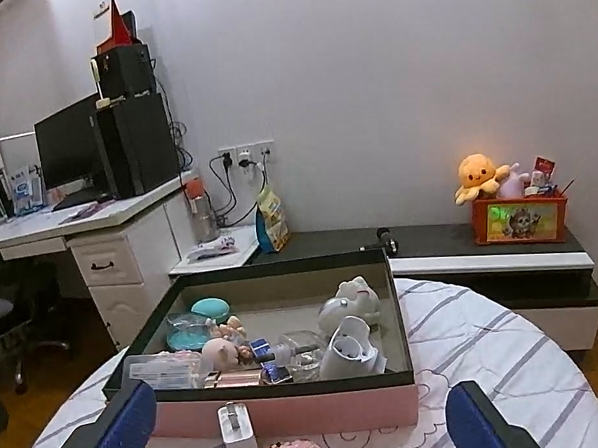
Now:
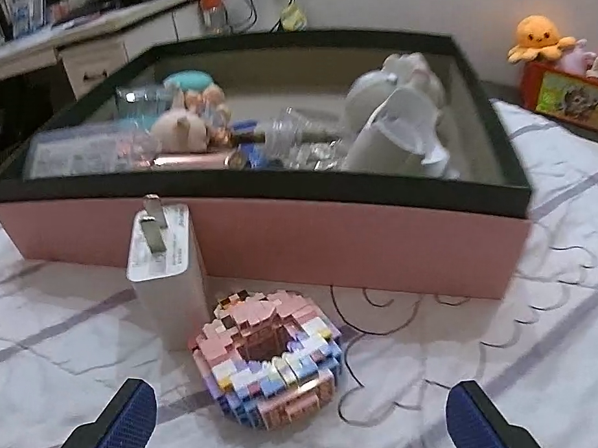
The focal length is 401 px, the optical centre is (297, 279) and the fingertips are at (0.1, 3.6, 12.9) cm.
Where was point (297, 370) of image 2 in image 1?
out of view
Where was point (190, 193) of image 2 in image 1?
[244, 398]
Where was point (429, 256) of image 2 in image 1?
[369, 411]
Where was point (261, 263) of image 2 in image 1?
[284, 428]
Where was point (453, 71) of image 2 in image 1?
[386, 276]
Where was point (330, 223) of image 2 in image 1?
[318, 404]
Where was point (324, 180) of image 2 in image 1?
[311, 386]
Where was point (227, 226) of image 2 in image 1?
[265, 411]
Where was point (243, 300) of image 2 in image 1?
[279, 446]
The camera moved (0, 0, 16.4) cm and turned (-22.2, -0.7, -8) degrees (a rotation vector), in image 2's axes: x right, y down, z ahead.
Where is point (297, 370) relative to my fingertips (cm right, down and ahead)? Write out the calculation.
Same point in image 1: out of view, so can't triangulate
Depth ≈ 12.8 cm
Right of the camera = (x - centre x) * depth / focal length = (297 - 297) * 12.8 / 401 = 0.0 cm
Down from the camera = (y - centre y) * depth / focal length = (370 - 279) * 12.8 / 401 = 2.9 cm
From the fingertips = (right, down, depth) - fingertips = (0.0, 2.9, 12.8) - (0.1, 3.6, 12.9) = (-0.1, -0.7, -0.1) cm
Between the fingers? yes
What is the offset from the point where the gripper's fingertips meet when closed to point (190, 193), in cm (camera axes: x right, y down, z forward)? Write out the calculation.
Same point in image 1: (244, 398)
Lens distortion: small
With the camera's turn undone = (244, 398) rotated by (22.2, 0.7, 8) degrees = (246, 232)
Parallax in x = 246 - 190 = 56 px
Pixels from centre = 246 - 297 = -51 px
Depth = (focal length * move right - pixels from centre * move ahead) / parallax = (401 * 0 - (-51) * 16.4) / 56 = (0 - (-836.4)) / 56 = 836.4 / 56 = 14.9 cm
Right of the camera ≈ -4.1 cm
Down from the camera ≈ -3.3 cm
From the fingertips = (right, down, depth) - fingertips = (-4.1, -3.3, 14.9) - (0.1, 3.6, 12.9) = (-4.2, -6.9, 2.0) cm
Between the fingers? no
